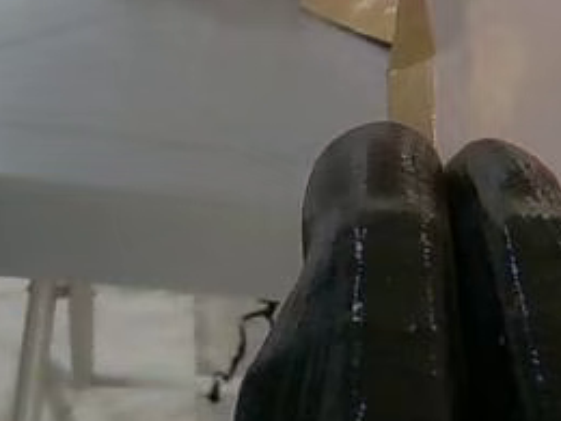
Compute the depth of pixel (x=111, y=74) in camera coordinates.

about 14 inches

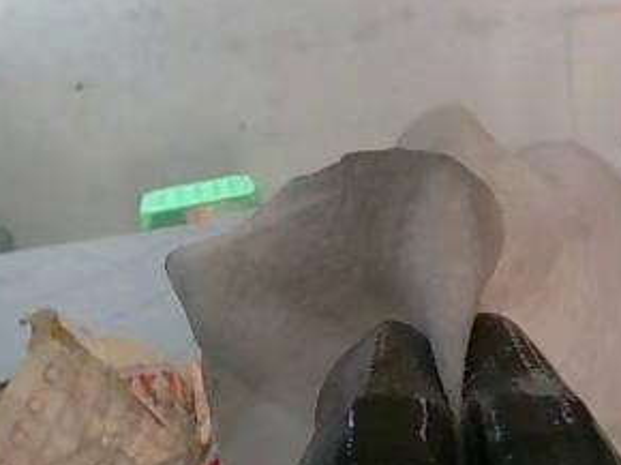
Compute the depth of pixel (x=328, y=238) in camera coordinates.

about 5 inches

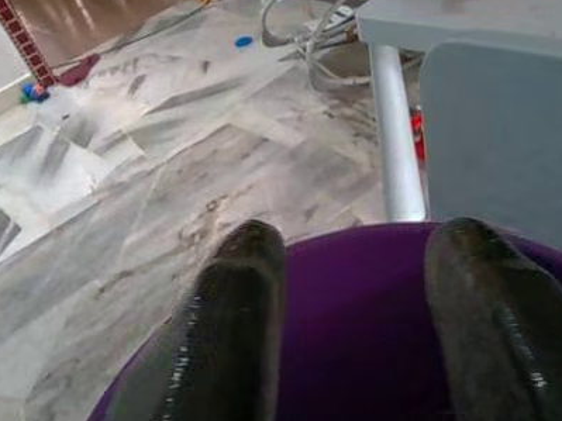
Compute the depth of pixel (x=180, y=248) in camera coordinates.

about 53 inches

